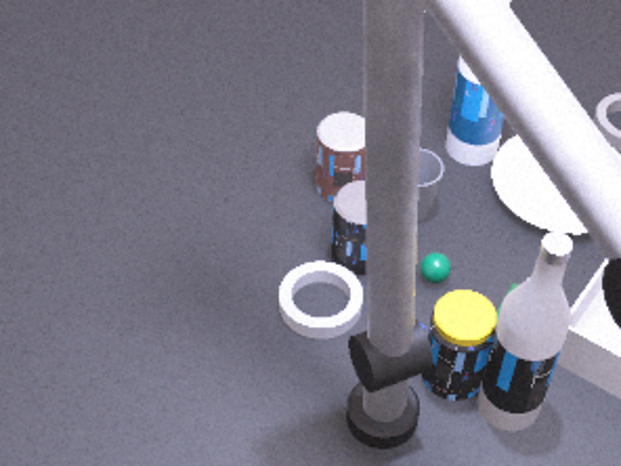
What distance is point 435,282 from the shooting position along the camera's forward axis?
1359 mm

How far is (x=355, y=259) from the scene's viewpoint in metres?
1.352

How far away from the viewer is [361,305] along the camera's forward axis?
4.393ft

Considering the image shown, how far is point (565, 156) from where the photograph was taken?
0.746 metres

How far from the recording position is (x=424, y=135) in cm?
155.7

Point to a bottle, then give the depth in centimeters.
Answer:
(527,341), 109.3 centimeters

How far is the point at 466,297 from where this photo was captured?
3.930 ft

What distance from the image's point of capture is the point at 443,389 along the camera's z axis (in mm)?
1238
